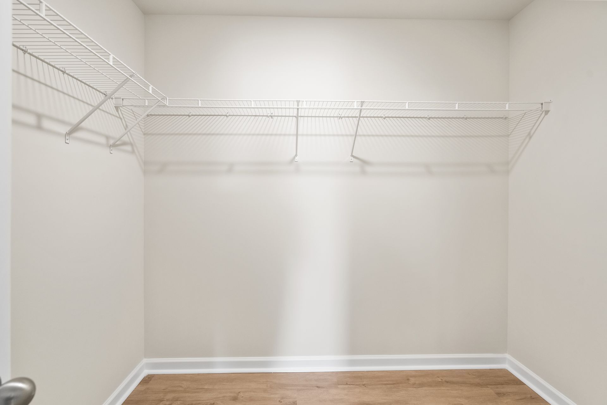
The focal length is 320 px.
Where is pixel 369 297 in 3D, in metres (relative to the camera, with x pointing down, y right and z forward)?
(0.68, 0.48, 2.34)

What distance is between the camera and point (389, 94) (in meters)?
2.33

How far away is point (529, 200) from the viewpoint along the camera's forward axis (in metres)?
2.16

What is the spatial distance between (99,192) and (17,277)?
0.62 m

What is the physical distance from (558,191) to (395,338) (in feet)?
4.64

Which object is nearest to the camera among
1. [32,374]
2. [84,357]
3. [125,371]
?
[32,374]

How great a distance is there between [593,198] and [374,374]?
169cm

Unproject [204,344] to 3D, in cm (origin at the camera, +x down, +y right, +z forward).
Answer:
(101, -70, 229)

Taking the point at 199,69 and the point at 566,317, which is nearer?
the point at 566,317

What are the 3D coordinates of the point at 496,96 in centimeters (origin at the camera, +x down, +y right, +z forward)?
(-77, 140, 236)

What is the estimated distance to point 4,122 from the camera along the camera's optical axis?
56 centimetres

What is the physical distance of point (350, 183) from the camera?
2336 mm

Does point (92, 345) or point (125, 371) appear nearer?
point (92, 345)

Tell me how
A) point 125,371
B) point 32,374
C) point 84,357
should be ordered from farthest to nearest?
point 125,371 → point 84,357 → point 32,374

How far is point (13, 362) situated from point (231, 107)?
1719 millimetres

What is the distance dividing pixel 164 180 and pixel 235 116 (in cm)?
67

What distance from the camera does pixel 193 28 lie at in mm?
2275

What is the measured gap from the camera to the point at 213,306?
2299 mm

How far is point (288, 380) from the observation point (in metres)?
2.18

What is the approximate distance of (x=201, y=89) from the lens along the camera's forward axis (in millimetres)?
2283

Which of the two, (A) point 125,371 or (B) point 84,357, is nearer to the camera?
(B) point 84,357

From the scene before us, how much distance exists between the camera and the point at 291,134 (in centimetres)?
233

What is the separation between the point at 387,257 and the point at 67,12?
229 cm
